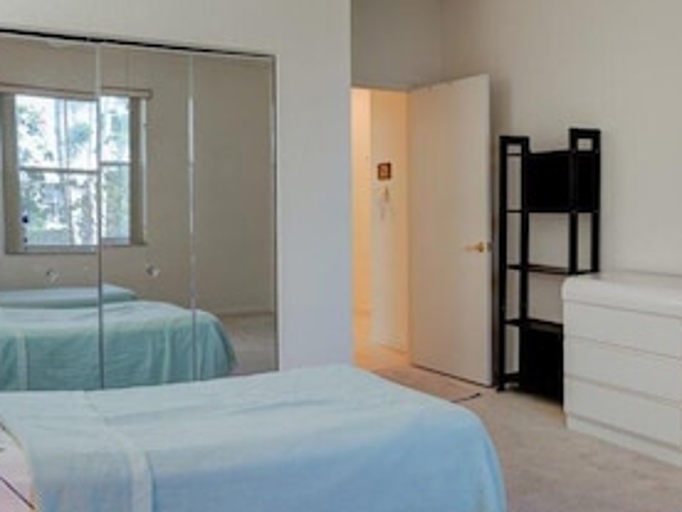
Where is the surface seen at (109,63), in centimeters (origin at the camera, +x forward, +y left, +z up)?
(393, 116, 98)

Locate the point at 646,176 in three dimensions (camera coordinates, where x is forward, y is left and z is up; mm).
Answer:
(4365, -1812, 469)

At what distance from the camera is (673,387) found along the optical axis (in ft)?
12.0

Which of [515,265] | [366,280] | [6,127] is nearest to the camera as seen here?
[6,127]

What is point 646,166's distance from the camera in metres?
4.36

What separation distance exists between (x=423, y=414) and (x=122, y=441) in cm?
98

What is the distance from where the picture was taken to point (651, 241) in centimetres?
437

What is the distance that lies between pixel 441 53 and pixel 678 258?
8.79ft

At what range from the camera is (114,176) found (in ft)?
13.0

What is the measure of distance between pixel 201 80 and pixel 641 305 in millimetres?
2599

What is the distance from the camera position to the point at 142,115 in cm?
402

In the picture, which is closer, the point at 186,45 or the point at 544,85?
the point at 186,45

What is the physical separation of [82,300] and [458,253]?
263cm

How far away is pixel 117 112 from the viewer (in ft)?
13.0

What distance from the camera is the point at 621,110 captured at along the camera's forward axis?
4490 millimetres

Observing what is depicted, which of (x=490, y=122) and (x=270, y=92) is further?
(x=490, y=122)

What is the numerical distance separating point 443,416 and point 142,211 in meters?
2.10

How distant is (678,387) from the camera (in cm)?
362

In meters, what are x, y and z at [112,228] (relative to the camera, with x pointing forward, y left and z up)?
(3.97, 1.15, 0.14)

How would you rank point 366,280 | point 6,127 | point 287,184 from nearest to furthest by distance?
1. point 6,127
2. point 287,184
3. point 366,280

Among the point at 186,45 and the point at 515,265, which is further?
the point at 515,265

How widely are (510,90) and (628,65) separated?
3.46 ft

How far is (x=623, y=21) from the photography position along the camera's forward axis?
443 cm
